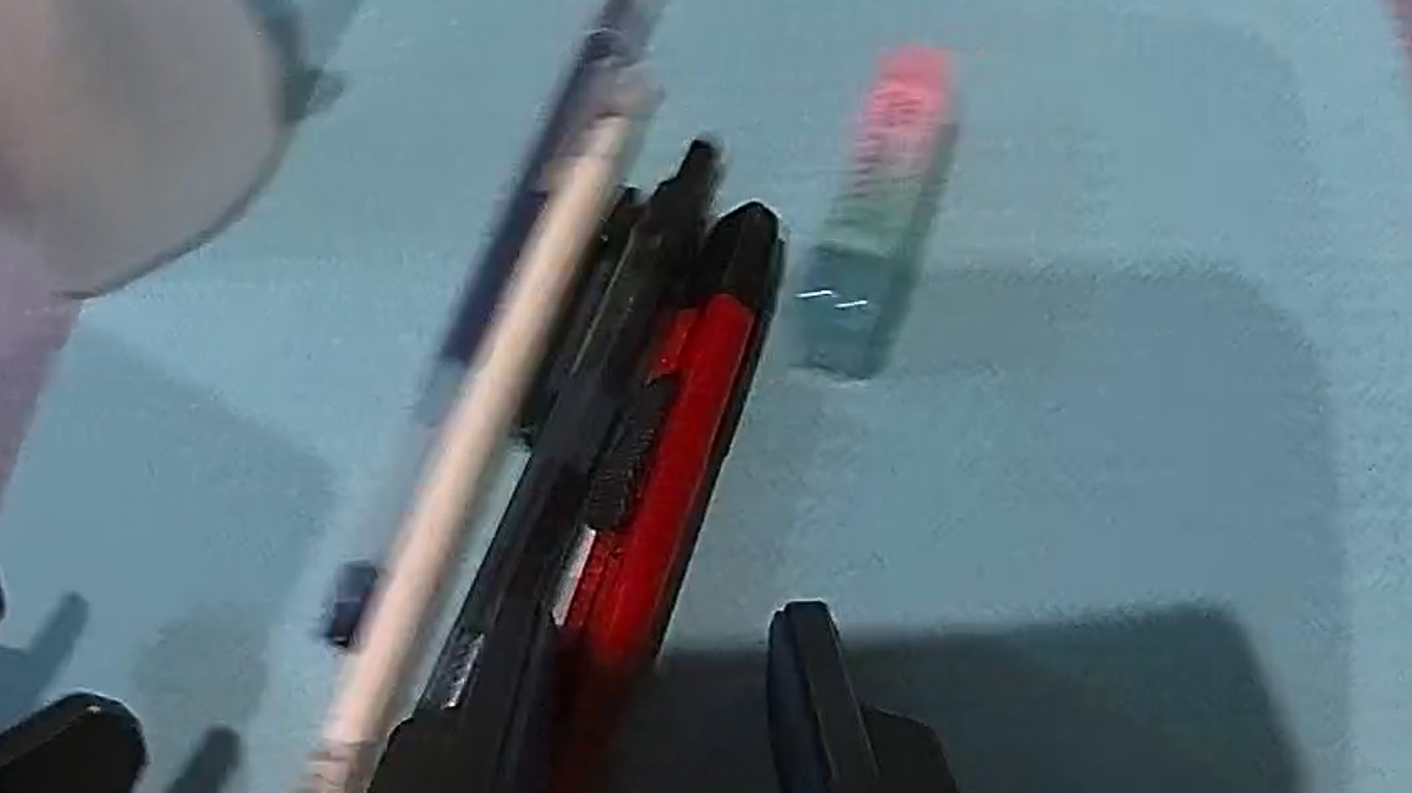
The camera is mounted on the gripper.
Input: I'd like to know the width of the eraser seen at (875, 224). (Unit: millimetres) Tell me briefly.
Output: Somewhere near 14 millimetres.
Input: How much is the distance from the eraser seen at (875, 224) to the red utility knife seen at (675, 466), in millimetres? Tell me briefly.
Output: Roughly 42 millimetres in a straight line.
